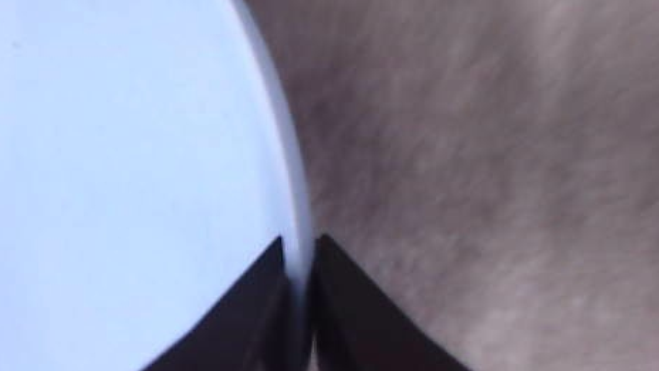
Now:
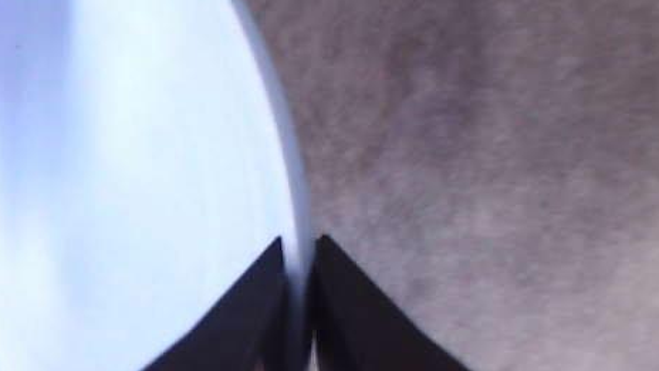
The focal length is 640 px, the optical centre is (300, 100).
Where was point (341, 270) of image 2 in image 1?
on the gripper
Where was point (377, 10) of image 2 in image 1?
hidden
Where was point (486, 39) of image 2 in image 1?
hidden
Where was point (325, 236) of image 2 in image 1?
on the gripper
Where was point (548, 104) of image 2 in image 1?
hidden
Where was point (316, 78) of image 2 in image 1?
hidden
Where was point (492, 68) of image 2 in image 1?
hidden
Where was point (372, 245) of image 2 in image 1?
out of view
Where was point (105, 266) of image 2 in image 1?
out of view
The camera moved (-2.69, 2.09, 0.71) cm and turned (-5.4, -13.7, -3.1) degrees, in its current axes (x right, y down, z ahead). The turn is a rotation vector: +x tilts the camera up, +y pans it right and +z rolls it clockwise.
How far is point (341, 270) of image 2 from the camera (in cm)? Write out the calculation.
In image 1: it moves with the camera, so can't triangulate
Depth by eye ~ 10.6 cm
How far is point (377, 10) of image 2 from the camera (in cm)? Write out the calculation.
In image 1: hidden, so can't triangulate
Depth by eye ~ 22.6 cm
